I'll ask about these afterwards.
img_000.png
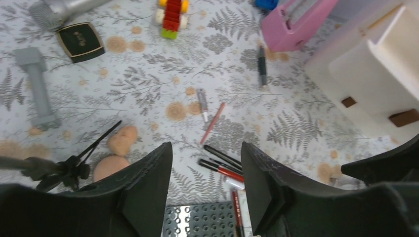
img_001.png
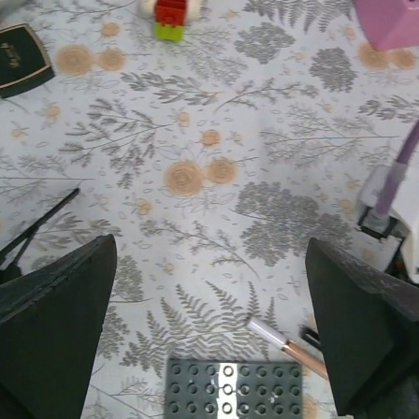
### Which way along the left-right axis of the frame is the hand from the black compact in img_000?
Right

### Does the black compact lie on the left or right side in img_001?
Left

